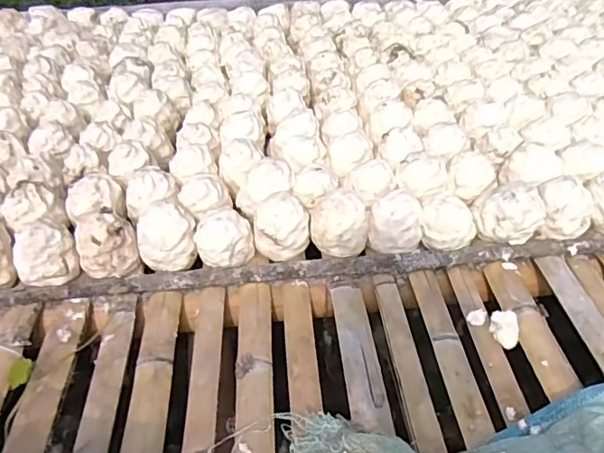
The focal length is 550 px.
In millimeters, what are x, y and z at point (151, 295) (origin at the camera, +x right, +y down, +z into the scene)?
(-212, 97, 763)

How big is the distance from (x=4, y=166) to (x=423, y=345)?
70.6 centimetres

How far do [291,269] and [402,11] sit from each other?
88.9 cm

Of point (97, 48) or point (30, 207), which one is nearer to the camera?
point (30, 207)

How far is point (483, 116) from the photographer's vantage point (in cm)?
99.3

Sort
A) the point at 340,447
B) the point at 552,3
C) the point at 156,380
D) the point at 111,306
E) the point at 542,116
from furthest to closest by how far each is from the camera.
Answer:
the point at 552,3, the point at 542,116, the point at 111,306, the point at 156,380, the point at 340,447

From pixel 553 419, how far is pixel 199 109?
2.414ft

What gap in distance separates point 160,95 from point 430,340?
65.7 centimetres

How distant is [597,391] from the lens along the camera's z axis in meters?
0.613

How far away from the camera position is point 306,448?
580 mm

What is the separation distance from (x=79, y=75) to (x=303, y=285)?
0.668 metres

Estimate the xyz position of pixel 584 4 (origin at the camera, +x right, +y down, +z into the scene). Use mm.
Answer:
(707, -558, 1405)

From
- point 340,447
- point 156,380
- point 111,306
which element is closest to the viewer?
point 340,447

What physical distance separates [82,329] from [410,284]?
1.494ft

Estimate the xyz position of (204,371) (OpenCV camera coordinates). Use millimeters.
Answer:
(-121, 179, 675)

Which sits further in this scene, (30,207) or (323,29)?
(323,29)

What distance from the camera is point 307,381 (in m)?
0.659

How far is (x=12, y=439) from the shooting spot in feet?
1.937

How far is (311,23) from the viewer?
52.71 inches

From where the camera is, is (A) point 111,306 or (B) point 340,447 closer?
(B) point 340,447

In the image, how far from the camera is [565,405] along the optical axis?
609 mm

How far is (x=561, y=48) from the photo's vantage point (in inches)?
47.32

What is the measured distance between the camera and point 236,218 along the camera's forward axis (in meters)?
0.773
